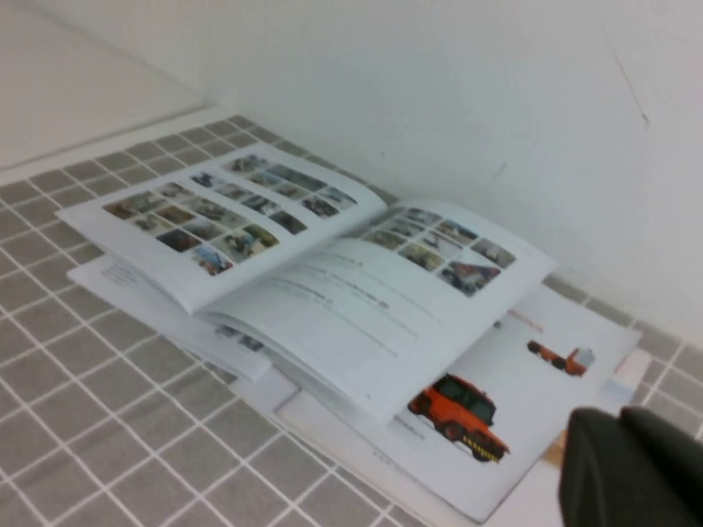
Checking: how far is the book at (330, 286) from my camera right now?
The depth is 0.557 meters.
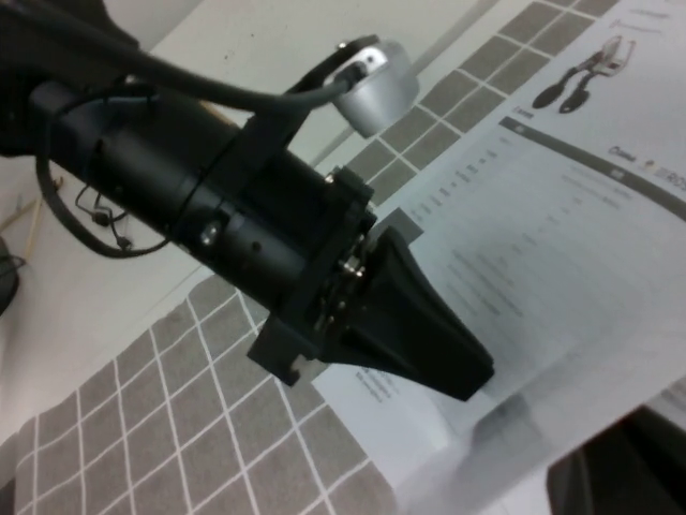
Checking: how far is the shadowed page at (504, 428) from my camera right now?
The depth is 0.286 meters.
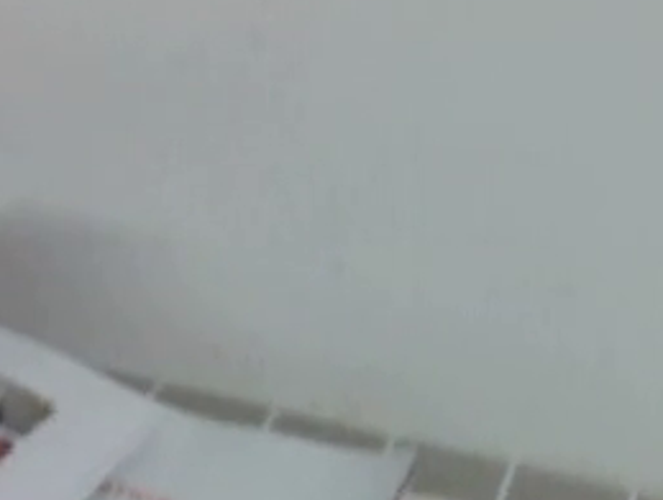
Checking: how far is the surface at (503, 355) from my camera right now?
The depth is 0.584 meters.
